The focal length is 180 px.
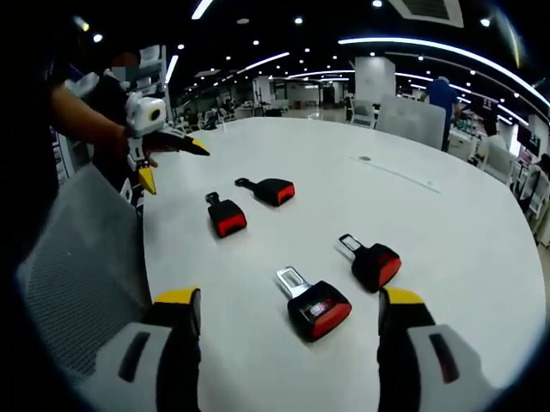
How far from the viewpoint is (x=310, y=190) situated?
359 mm

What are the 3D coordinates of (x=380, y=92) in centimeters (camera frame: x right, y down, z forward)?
(283.0, -339.9, 381.9)

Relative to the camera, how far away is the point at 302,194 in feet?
1.138

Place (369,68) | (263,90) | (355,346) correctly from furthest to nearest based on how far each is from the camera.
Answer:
(263,90) > (369,68) > (355,346)

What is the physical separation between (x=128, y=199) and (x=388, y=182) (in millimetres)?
958

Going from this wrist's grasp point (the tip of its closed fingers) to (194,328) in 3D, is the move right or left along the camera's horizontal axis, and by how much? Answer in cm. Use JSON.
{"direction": "left", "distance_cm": 5.0}

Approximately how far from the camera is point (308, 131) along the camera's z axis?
33.34 inches

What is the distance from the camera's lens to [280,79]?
5.147 metres

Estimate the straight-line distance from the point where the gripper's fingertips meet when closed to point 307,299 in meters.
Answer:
0.035

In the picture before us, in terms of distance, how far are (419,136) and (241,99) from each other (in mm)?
6366

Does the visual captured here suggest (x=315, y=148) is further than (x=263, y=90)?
No

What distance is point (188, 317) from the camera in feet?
0.230

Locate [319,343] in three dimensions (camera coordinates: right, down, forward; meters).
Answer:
(0.035, 0.123, 0.132)

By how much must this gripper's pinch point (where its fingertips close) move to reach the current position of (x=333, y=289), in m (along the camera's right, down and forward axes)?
(0.044, 0.012, 0.027)

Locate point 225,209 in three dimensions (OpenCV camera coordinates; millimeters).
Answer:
(-88, -2, 274)

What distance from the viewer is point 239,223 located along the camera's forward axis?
0.873 feet

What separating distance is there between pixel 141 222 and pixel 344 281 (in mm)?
418

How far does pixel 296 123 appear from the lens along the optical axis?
44.36 inches

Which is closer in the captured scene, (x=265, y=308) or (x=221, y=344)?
(x=221, y=344)

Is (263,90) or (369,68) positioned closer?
(369,68)

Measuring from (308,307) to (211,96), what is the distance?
7.017 metres

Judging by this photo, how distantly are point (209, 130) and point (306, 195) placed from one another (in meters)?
1.263

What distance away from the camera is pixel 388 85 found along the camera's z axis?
11.716 ft

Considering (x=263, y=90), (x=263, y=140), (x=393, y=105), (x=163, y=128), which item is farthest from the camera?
(x=263, y=90)

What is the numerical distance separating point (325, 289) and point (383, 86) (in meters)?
5.798

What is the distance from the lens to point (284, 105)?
5201 millimetres

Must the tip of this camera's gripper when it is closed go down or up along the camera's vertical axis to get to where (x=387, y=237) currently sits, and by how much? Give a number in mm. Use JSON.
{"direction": "up", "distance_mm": 22}
